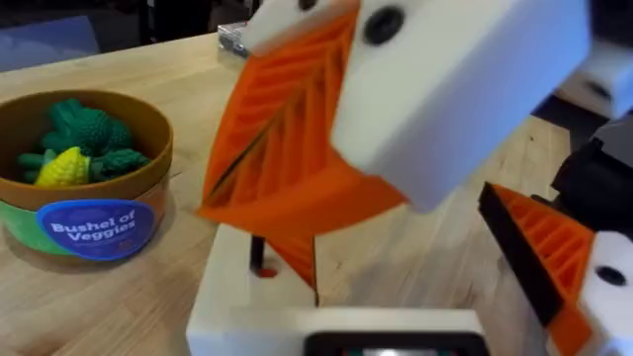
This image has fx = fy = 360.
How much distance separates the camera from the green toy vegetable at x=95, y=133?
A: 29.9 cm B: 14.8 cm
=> A: 29.9 cm
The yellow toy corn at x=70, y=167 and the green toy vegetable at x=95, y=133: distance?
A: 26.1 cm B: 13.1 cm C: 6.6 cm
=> C: 6.6 cm
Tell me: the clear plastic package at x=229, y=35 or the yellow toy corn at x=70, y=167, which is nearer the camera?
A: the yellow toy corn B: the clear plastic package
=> A: the yellow toy corn
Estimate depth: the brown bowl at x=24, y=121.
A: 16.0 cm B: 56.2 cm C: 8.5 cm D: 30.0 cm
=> D: 30.0 cm
